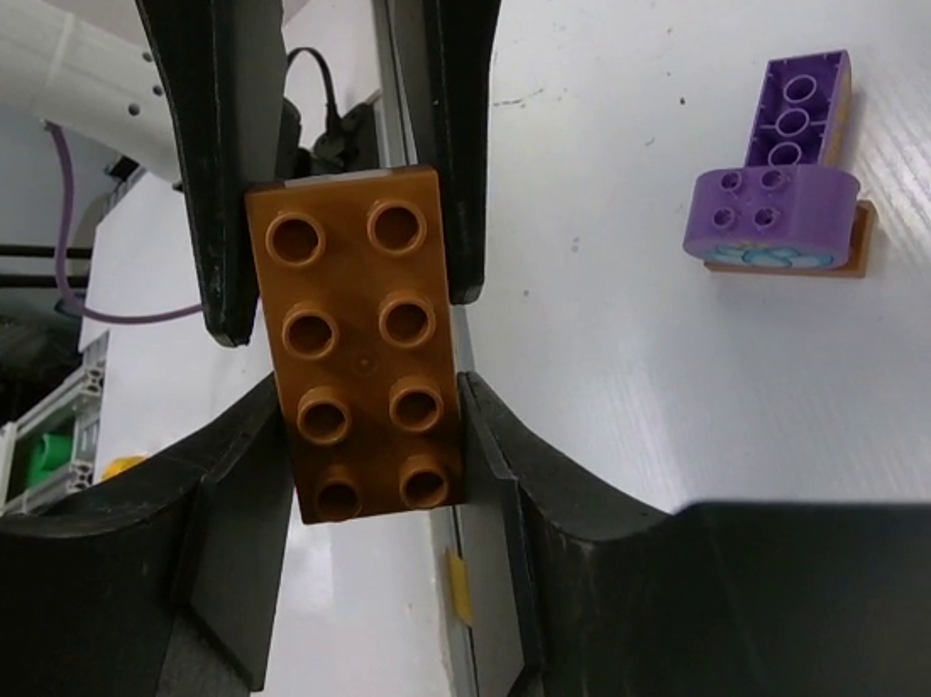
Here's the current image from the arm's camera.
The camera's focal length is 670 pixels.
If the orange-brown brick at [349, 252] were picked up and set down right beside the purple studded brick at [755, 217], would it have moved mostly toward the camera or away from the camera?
Away from the camera.
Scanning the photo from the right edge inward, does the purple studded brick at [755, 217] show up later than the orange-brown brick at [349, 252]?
No.
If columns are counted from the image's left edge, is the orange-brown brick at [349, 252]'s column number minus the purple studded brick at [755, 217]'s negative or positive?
Negative.
